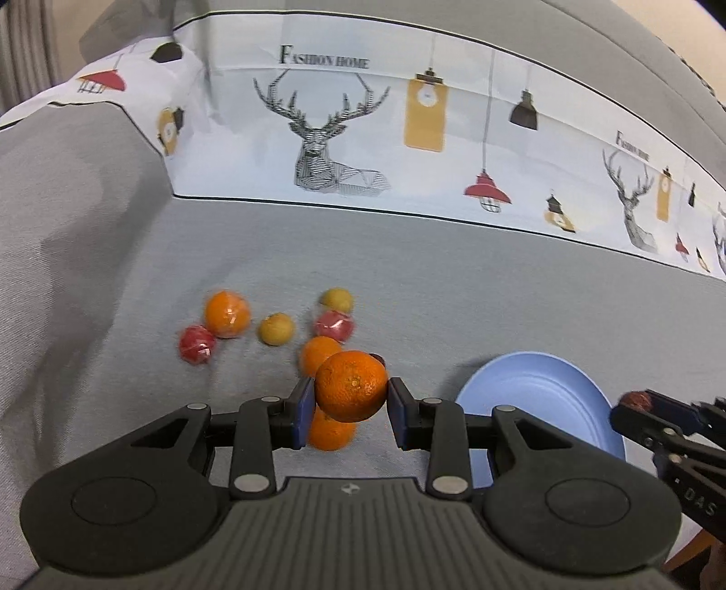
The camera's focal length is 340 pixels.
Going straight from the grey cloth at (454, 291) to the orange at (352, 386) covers 9.4 inches.
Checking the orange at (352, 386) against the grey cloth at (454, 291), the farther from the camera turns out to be the grey cloth.
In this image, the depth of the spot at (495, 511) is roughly 2.0 inches.
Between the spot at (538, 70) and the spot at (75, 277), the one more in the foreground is the spot at (75, 277).
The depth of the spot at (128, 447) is 2.4 inches.
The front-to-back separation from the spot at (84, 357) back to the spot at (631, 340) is 5.0 inches.
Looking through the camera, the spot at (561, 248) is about 16.8 inches away.
